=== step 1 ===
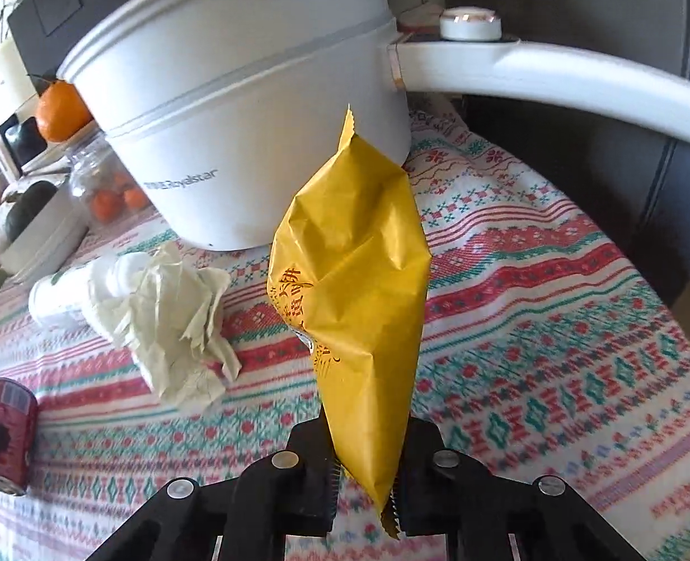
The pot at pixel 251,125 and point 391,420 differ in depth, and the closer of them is point 391,420.
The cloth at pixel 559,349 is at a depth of 5.2 inches.
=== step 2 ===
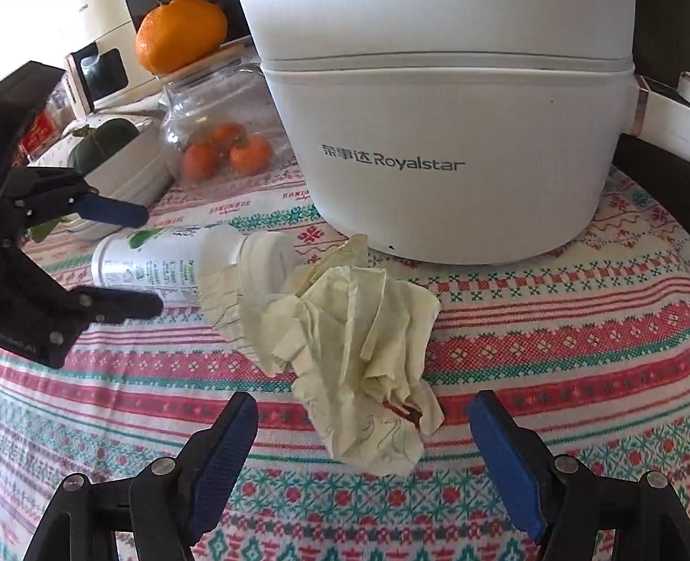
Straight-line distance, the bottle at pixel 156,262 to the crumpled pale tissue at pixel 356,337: 5.4 inches.
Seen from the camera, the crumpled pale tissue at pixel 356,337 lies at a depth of 5.0 inches.
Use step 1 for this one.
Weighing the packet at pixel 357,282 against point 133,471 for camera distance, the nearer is the packet at pixel 357,282.
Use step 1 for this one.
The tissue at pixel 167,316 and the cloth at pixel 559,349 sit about 7.6 inches from each other.
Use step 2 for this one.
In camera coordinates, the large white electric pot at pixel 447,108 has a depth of 4.3 inches.
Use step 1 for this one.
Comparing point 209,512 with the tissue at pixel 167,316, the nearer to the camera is point 209,512.
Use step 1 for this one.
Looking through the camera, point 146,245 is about 11.1 inches away.
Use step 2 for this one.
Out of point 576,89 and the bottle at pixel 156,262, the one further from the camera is the bottle at pixel 156,262.
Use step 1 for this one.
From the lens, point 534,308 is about 5.8 inches away.
